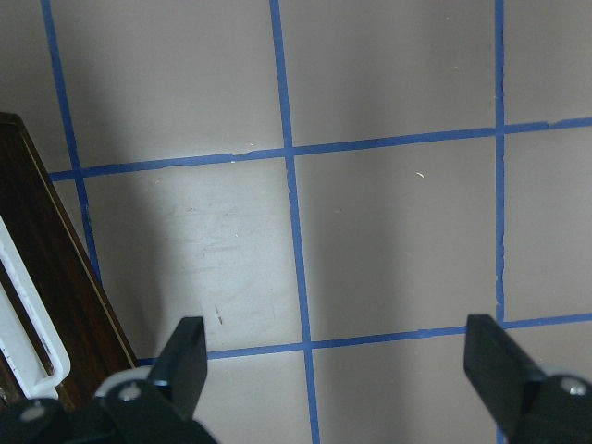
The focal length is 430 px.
[request] Specify the displacement of the fingertips to the handle seen at <38, 384>, resolved along the gripper's left-right, up-down and forward-back axes.
1) left: 9 inches, up: 5 inches, forward: 6 inches 2) left: 9 inches, down: 5 inches, forward: 6 inches 3) right: 9 inches, up: 5 inches, forward: 6 inches 4) right: 9 inches, down: 5 inches, forward: 6 inches
[reply] 2) left: 9 inches, down: 5 inches, forward: 6 inches
